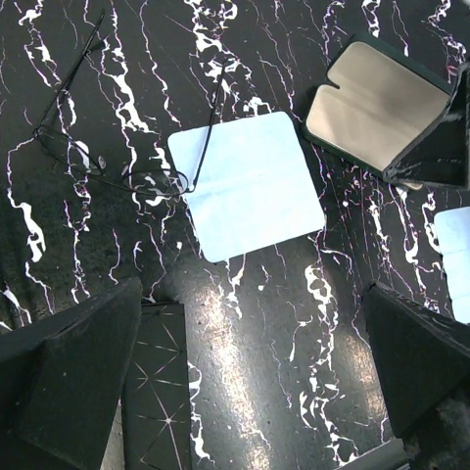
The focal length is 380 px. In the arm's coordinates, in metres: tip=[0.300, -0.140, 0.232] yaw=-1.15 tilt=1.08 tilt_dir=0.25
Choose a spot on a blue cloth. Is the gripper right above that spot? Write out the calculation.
Blue cloth: pixel (250, 187)
Spot straight below the gripper: (180, 301)
Offset right in the picture: about 0.065 m
Offset up in the picture: about 0.116 m
Picture right, in the arm's axes = (cos(yaw), sin(yaw)) = (cos(-1.15), sin(-1.15)) = (0.408, -0.913)
Picture up, in the arm's axes = (-sin(yaw), cos(yaw)) = (0.913, 0.408)
Move = offset right * picture right + offset up * picture up = 0.065 * (0.408, -0.913) + 0.116 * (0.913, 0.408) = (0.132, -0.012) m
New position = tip + move = (0.300, -0.140) + (0.132, -0.012) = (0.432, -0.152) m
Distance to move = sqrt(0.132^2 + (-0.012)^2) = 0.133 m
Lined up (within 0.02 m)? 0.133 >= 0.02, so no
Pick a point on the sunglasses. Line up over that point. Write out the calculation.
Sunglasses: pixel (73, 147)
Spot straight below the gripper: (180, 301)
Offset right in the picture: about -0.104 m
Offset up in the picture: about 0.137 m
Picture right, in the arm's axes = (cos(yaw), sin(yaw)) = (cos(-1.15), sin(-1.15)) = (0.408, -0.913)
Picture up, in the arm's axes = (-sin(yaw), cos(yaw)) = (0.913, 0.408)
Move = offset right * picture right + offset up * picture up = -0.104 * (0.408, -0.913) + 0.137 * (0.913, 0.408) = (0.083, 0.151) m
New position = tip + move = (0.300, -0.140) + (0.083, 0.151) = (0.383, 0.011) m
Distance to move = sqrt(0.083^2 + 0.151^2) = 0.172 m
Lined up already (within 0.02 m)? 0.172 >= 0.02, so no
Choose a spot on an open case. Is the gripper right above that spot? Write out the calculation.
Open case: pixel (372, 103)
Spot straight below the gripper: (180, 301)
Offset right in the picture: about 0.209 m
Offset up in the picture: about 0.232 m
Picture right, in the arm's axes = (cos(yaw), sin(yaw)) = (cos(-1.15), sin(-1.15)) = (0.408, -0.913)
Picture up, in the arm's axes = (-sin(yaw), cos(yaw)) = (0.913, 0.408)
Move = offset right * picture right + offset up * picture up = 0.209 * (0.408, -0.913) + 0.232 * (0.913, 0.408) = (0.297, -0.096) m
New position = tip + move = (0.300, -0.140) + (0.297, -0.096) = (0.597, -0.236) m
Distance to move = sqrt(0.297^2 + (-0.096)^2) = 0.312 m
Lined up (within 0.02 m)? 0.312 >= 0.02, so no
